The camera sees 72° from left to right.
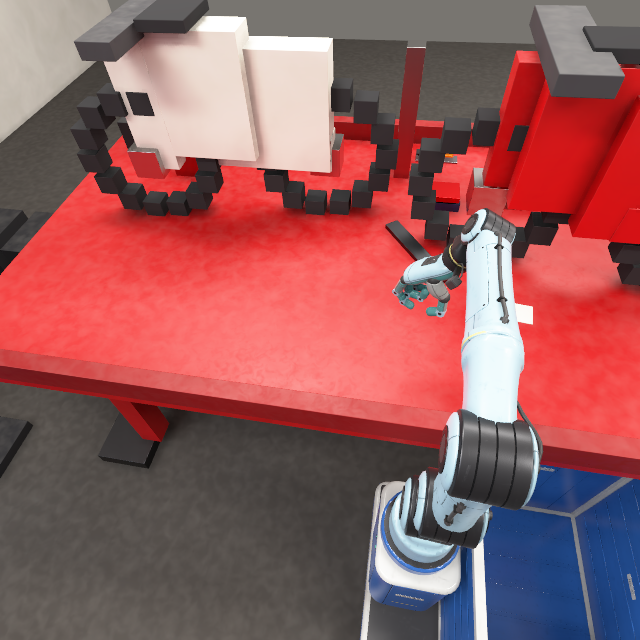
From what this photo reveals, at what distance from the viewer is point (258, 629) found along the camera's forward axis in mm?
1553

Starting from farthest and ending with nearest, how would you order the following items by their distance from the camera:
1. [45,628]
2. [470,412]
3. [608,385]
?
[45,628] > [608,385] > [470,412]

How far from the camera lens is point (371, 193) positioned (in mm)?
1541

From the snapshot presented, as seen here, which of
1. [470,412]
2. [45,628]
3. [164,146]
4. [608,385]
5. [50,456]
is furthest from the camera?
[50,456]

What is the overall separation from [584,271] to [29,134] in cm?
441.7

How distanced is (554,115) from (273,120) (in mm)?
768

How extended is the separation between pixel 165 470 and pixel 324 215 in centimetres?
128.8

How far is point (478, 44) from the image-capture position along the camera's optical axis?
467.7 centimetres

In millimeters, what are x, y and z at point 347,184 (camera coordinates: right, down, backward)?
(109, -535, -1738)

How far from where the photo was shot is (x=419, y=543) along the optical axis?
99.4 cm

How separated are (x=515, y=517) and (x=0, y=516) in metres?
2.04

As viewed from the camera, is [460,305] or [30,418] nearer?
[460,305]

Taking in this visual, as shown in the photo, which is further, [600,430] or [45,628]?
[45,628]

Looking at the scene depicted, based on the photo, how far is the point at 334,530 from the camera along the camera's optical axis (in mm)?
1746

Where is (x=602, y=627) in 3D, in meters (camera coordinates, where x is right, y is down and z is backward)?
(0.836, 0.910, -1.302)

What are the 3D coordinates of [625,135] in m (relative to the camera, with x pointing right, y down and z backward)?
(0.681, -0.411, -0.980)

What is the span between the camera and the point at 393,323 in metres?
1.30

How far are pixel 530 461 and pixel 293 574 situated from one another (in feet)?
4.71

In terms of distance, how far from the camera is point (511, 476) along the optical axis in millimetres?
510

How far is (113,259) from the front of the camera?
151.8cm

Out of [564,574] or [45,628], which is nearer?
[564,574]

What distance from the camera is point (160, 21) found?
3.635 feet

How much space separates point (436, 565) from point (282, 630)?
81.5 cm
